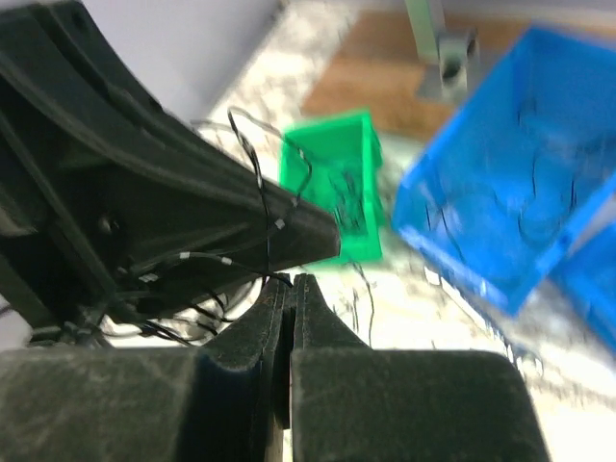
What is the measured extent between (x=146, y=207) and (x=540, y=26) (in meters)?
0.408

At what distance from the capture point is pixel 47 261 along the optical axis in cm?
11.4

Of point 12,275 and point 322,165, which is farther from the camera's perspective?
point 322,165

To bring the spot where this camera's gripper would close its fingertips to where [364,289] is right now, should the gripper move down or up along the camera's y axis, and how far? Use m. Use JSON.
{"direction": "down", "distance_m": 0.049}

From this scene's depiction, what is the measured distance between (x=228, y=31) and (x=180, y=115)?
0.635ft

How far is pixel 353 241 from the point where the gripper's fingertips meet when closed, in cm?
29.7

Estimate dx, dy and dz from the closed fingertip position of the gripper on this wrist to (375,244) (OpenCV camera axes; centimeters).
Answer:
(8.0, -0.6, 27.9)

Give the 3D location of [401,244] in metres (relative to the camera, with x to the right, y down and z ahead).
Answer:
(0.112, 0.015, 0.465)

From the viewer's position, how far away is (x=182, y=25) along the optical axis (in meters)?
0.663

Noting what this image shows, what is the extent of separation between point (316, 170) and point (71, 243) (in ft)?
1.475

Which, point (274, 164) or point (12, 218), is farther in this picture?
point (274, 164)

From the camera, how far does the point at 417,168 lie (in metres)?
0.369

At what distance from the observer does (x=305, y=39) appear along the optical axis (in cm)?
69.2

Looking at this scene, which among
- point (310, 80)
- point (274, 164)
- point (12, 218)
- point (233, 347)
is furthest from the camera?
point (310, 80)

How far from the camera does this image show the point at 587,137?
406mm

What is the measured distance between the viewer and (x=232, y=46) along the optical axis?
75.4 cm

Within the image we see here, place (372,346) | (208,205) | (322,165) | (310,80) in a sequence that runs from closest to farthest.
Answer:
(208,205) < (372,346) < (322,165) < (310,80)

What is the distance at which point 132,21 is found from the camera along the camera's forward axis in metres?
0.600

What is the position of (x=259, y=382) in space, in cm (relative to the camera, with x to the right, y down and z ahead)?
(-0.7, 1.9, 4.9)

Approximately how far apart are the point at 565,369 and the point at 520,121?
0.277 metres

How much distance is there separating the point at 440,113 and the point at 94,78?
18.69 inches

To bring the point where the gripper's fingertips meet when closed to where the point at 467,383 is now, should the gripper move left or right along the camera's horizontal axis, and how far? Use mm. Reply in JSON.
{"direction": "right", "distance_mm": 19}

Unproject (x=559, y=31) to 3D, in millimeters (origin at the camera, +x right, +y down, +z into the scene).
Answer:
(234, -190, 351)

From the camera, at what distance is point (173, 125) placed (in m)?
0.131

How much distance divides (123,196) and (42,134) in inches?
1.12

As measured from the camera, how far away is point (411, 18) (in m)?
0.449

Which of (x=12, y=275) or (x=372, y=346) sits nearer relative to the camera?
(x=12, y=275)
